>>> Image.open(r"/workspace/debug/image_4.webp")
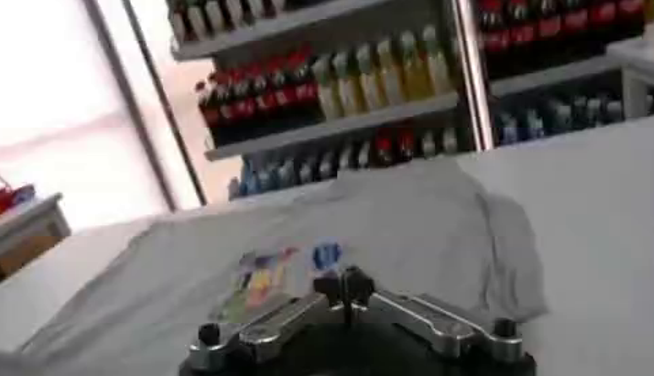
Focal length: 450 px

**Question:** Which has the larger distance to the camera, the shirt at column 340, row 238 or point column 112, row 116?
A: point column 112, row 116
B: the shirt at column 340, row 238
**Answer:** A

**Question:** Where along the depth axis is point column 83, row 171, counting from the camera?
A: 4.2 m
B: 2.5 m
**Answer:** B

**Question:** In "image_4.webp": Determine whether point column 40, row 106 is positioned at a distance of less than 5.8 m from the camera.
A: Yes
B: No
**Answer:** A

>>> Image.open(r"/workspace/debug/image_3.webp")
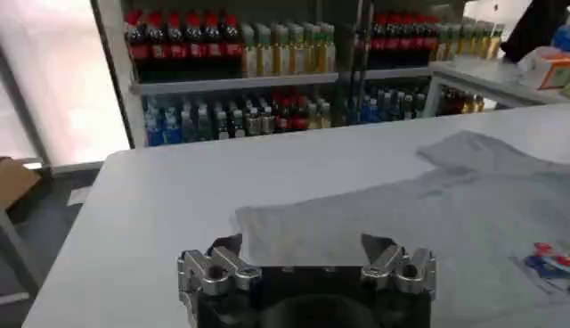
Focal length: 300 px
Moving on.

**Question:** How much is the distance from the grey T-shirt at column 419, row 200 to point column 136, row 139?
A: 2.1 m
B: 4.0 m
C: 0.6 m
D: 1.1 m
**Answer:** D

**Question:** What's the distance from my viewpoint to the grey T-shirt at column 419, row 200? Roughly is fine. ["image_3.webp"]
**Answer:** 0.4 m

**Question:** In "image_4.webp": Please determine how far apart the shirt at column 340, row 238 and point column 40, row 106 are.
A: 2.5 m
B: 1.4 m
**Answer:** A

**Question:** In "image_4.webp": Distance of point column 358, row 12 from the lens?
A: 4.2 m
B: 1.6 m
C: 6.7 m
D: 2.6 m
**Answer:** B

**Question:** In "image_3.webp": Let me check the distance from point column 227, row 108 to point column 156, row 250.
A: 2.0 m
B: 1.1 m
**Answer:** B

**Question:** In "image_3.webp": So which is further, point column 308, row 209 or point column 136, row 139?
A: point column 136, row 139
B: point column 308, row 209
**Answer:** A

